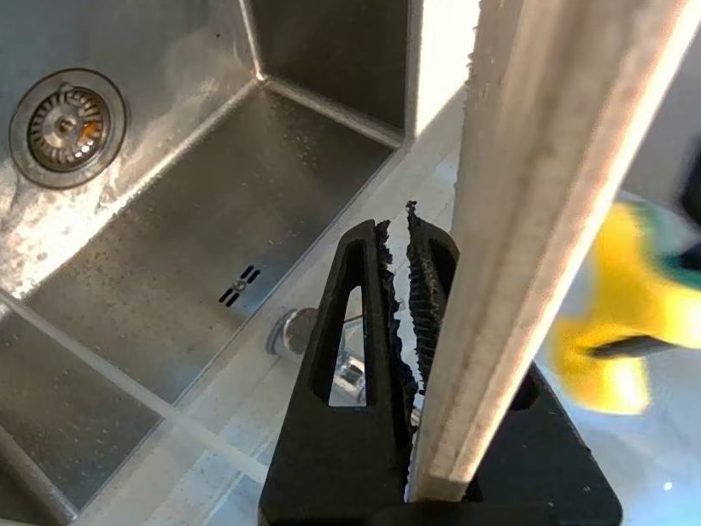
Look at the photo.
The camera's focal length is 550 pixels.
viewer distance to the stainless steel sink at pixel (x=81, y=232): 56.1 cm
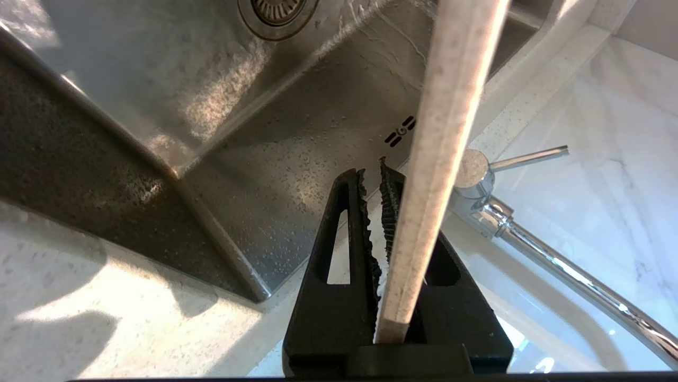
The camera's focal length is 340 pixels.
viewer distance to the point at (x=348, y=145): 41.9 cm
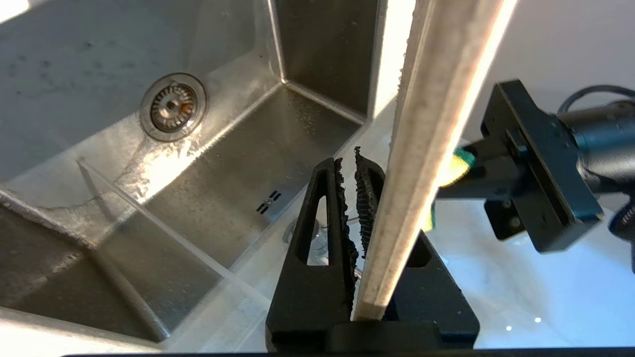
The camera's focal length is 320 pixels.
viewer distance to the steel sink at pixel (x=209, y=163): 58.3 cm
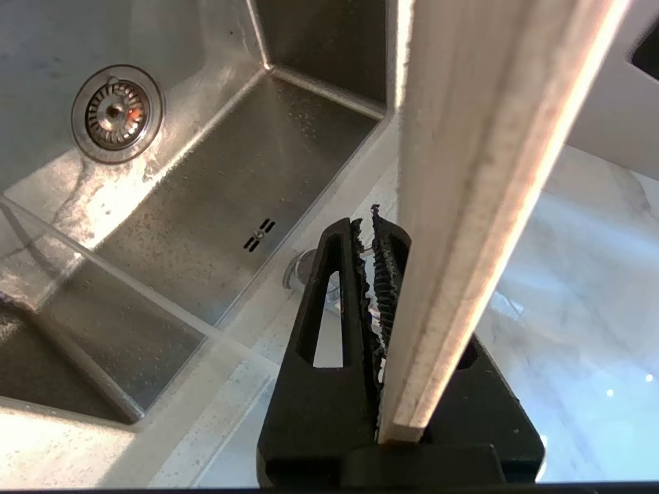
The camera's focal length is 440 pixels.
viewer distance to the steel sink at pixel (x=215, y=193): 58.5 cm
